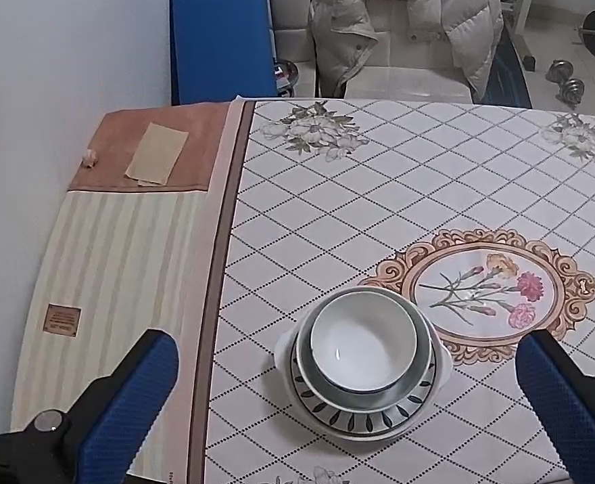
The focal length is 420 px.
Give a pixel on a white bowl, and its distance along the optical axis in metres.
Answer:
(363,348), 0.453 metres

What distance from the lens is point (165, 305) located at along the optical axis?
0.606m

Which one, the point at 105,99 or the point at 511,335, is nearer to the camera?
the point at 511,335

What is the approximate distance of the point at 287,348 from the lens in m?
0.502

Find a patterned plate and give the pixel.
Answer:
(366, 416)

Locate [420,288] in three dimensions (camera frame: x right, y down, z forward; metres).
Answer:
(0.176, 0.068, 0.576)

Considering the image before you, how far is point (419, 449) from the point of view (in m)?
0.470

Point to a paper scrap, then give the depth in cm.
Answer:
(156, 152), 75.0 cm

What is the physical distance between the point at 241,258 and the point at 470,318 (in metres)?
0.349

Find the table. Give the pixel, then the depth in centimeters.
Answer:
(436, 170), 67.1 centimeters

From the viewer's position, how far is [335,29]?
1124 mm

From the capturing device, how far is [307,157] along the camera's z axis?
2.334 ft

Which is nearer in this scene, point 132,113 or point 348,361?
point 348,361

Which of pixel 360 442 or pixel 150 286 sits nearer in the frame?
pixel 360 442

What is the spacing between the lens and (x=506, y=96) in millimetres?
1527

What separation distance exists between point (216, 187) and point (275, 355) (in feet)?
1.051

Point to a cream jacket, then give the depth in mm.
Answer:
[405, 20], 1103 mm

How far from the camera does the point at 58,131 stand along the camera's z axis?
682mm

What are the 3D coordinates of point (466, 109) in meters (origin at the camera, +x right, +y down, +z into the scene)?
(0.329, -0.259, 0.734)

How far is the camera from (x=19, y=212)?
599 mm

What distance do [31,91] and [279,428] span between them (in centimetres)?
67.0
